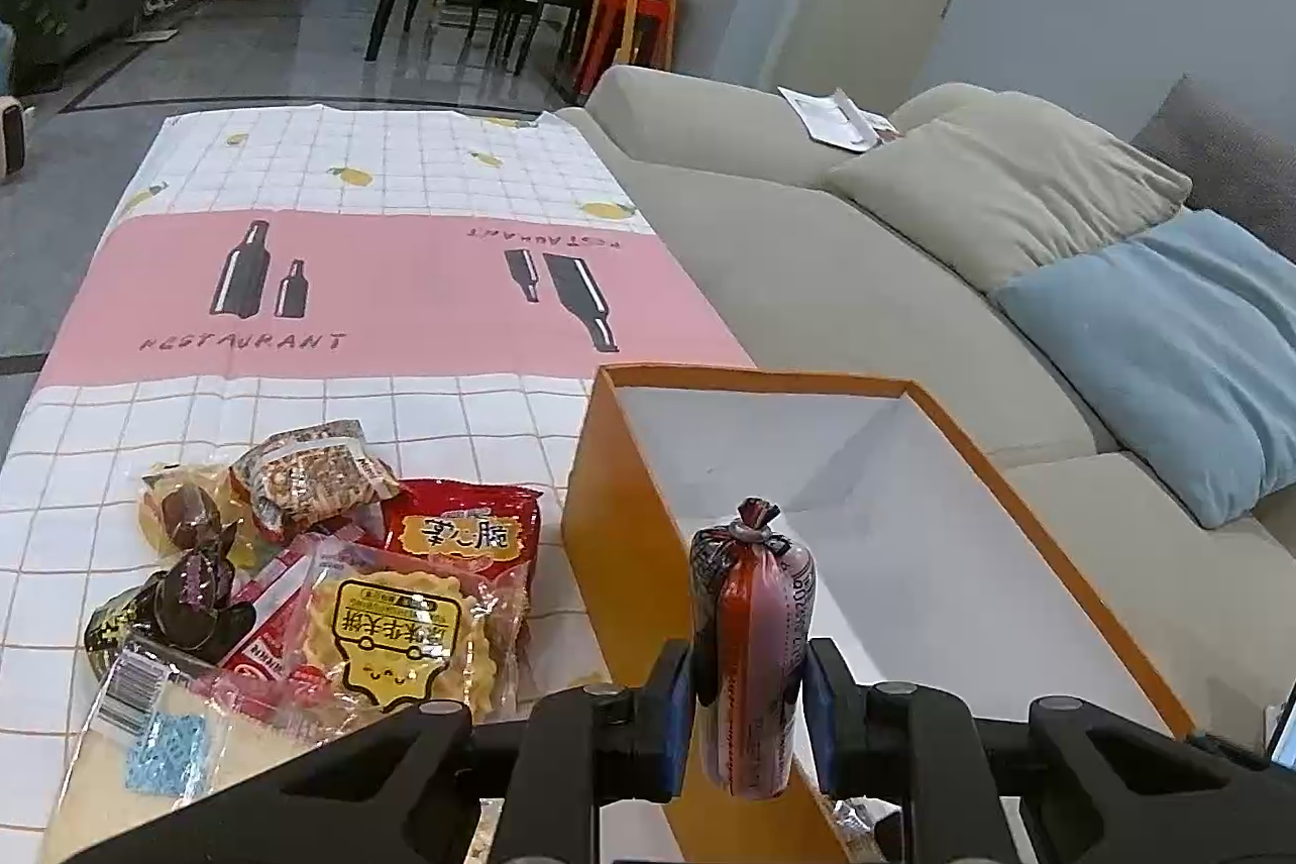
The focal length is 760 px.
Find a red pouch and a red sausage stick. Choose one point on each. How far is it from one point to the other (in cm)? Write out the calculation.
Red pouch: pixel (474, 532), depth ~ 36.0 cm
Red sausage stick: pixel (753, 653), depth ~ 12.3 cm
Difference across the image ~ 14.1 cm
Depth difference = 36.0 - 12.3 = 23.7 cm
Total distance = sqrt(difference across the image**2 + depth difference**2) = sqrt(14.1**2 + 23.7**2) = 27.6 cm
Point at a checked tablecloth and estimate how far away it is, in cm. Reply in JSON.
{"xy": [348, 290], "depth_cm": 53.0}
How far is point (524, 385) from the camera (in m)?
0.51
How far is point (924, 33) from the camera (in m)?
2.58
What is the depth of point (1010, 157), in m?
1.04
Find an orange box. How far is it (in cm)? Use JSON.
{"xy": [631, 512], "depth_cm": 32.4}
